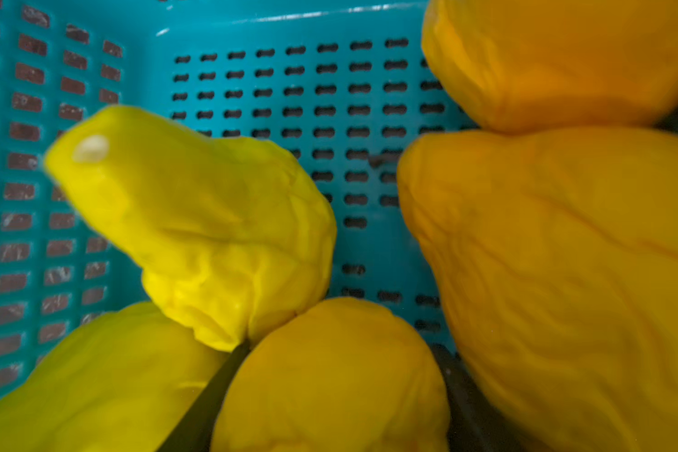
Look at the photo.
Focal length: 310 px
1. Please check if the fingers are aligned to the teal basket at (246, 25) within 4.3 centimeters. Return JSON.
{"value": false}
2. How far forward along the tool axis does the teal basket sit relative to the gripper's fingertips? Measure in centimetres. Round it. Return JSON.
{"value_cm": 10}
